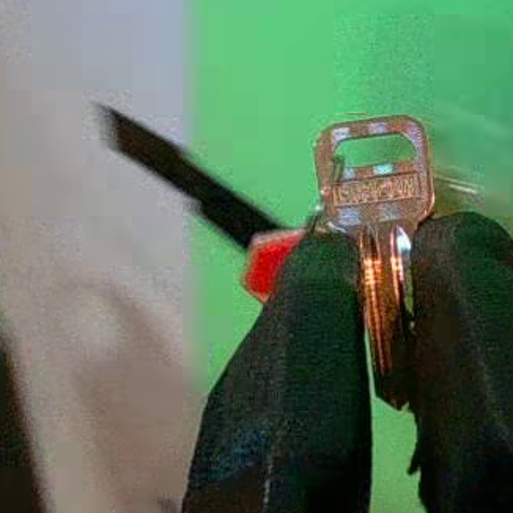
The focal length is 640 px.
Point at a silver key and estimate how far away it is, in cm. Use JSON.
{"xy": [373, 202], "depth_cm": 10.7}
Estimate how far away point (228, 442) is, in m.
0.06
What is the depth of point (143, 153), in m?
0.22
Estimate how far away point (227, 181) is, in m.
0.18
